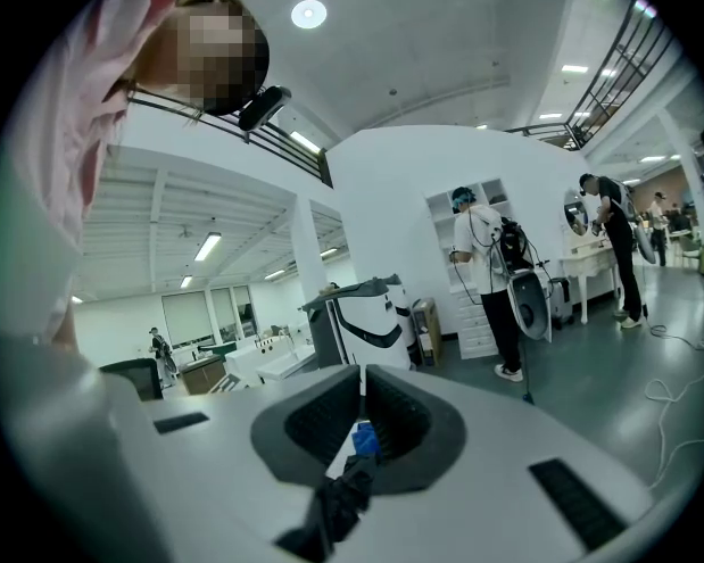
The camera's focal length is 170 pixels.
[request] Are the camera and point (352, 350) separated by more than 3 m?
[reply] no
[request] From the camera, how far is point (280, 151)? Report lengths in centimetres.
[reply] 214.3 cm
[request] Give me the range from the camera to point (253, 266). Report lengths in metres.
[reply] 4.769 m
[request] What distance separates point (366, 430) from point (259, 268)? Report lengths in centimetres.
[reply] 550.9 cm
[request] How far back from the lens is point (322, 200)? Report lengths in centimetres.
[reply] 240.0 cm
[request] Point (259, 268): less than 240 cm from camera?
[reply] no
